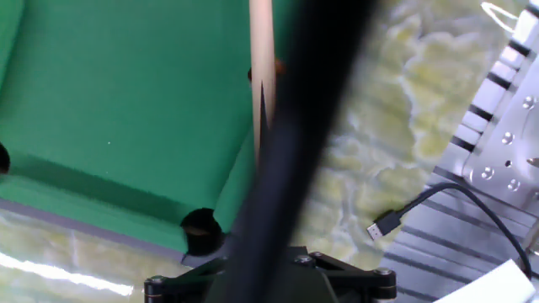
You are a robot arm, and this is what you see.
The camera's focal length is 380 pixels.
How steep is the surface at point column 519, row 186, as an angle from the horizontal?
4°

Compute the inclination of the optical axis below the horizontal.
68°

